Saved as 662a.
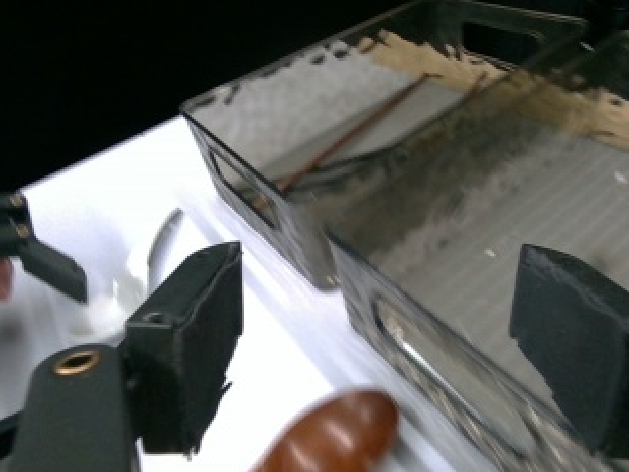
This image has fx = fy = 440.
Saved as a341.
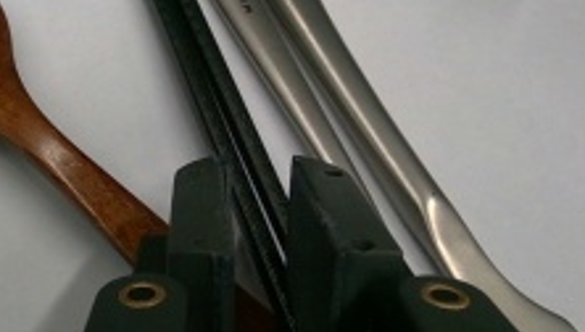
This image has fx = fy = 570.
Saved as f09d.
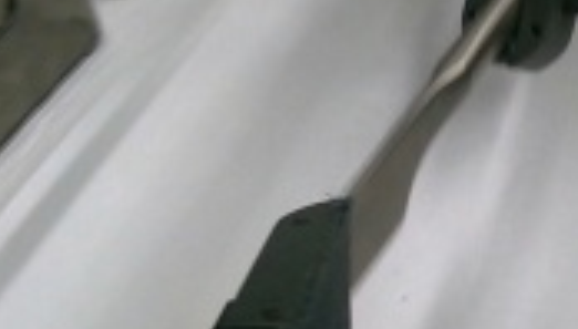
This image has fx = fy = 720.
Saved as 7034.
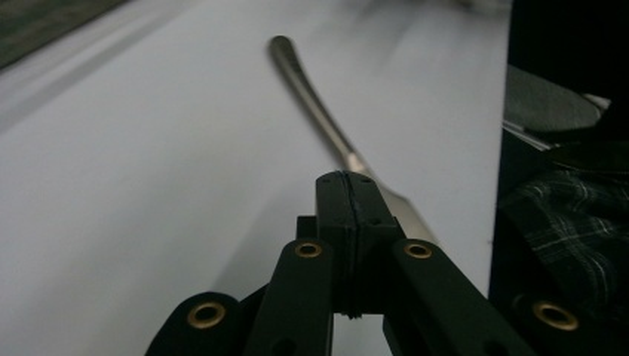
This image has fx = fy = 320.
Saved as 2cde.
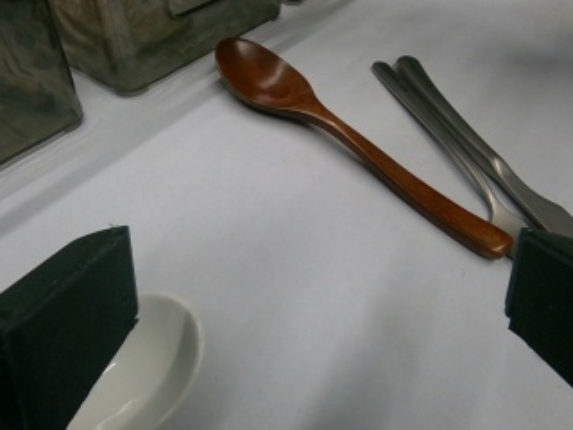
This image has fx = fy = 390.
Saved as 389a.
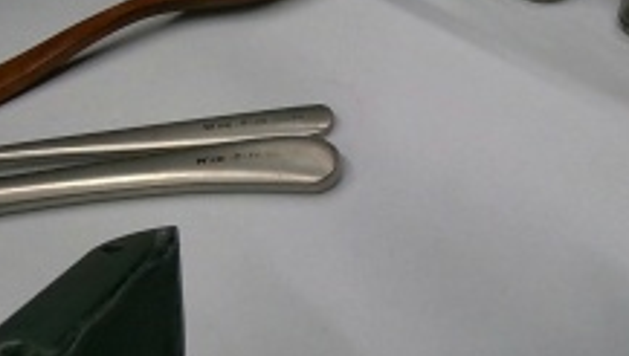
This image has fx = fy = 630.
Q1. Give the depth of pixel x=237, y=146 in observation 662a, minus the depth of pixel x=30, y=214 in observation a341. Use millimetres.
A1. 245 mm

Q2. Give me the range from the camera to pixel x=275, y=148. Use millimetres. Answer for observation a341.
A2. 137 mm

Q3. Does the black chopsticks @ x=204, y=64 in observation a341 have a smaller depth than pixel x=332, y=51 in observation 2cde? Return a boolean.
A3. true

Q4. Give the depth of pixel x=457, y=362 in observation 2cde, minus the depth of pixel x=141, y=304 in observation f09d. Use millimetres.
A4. -62 mm

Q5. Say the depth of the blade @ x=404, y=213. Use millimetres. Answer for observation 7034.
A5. 159 mm

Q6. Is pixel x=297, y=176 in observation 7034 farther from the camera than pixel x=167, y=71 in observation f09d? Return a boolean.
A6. false

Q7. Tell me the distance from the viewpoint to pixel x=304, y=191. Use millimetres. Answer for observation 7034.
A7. 159 mm

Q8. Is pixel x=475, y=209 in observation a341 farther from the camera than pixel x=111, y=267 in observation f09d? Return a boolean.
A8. false

